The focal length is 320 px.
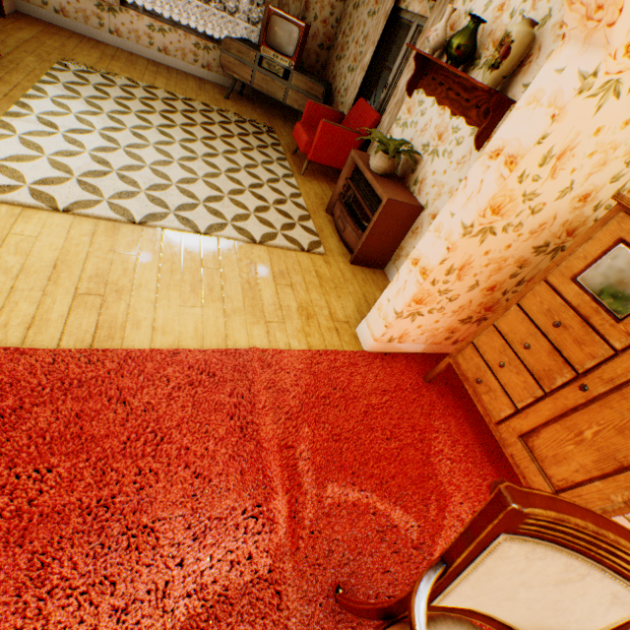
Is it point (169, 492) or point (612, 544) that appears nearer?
point (612, 544)

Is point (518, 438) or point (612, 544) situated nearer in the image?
point (612, 544)

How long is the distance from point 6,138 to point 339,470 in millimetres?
4260

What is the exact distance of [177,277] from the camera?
270 centimetres

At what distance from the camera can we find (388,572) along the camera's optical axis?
1785 millimetres

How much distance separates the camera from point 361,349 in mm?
2928

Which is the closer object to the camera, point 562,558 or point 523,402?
point 562,558

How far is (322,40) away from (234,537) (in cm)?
863

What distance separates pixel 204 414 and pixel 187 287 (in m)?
1.15

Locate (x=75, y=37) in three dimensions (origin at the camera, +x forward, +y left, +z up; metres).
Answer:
(5.55, 4.22, 4.88)

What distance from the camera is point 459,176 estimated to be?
3088 mm

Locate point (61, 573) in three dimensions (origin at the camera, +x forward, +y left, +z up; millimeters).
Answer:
(1342, 1080, -1101)

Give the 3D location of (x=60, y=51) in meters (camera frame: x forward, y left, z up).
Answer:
(4.93, 3.98, 4.12)

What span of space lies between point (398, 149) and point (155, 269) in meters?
2.88

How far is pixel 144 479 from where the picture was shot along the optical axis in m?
1.63

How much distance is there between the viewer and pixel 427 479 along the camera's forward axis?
88.6 inches

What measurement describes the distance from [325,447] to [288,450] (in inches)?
10.1

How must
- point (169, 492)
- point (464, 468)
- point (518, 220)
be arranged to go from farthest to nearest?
point (464, 468)
point (518, 220)
point (169, 492)

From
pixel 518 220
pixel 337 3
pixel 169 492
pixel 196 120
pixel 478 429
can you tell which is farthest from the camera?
pixel 337 3

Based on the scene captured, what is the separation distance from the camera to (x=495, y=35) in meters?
2.82

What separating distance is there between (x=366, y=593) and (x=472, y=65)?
4.29 m

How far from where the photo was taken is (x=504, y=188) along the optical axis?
1835 mm

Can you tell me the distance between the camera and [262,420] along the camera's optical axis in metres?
2.06
